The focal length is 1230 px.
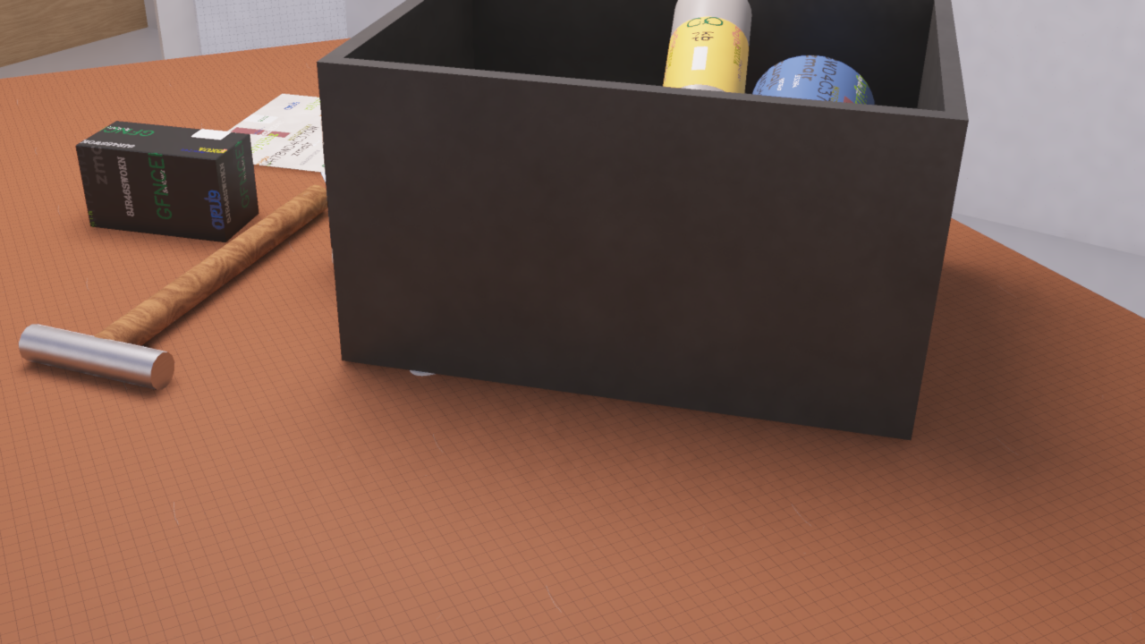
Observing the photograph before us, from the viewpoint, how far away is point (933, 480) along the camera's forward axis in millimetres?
770

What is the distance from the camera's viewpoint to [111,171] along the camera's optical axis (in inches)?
41.37

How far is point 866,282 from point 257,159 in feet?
2.283

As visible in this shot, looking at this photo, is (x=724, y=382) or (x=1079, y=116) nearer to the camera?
(x=724, y=382)

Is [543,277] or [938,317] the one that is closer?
[543,277]

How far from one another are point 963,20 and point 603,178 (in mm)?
2840

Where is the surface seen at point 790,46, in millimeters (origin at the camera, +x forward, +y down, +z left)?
(991, -223, -176)

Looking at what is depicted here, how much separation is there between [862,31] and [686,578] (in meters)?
0.500

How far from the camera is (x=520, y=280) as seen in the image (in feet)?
2.684

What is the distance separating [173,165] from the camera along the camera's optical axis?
1.034 meters

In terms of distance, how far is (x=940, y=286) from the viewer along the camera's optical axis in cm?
100.9

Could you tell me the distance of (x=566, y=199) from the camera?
30.81 inches

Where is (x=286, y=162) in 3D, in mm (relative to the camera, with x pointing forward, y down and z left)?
(1222, -159, 285)

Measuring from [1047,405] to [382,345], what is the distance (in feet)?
1.530

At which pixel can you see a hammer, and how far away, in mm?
[165, 306], 911 mm

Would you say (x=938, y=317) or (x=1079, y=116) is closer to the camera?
(x=938, y=317)

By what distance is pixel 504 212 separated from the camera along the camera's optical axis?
2.615 ft

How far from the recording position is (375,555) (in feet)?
2.286
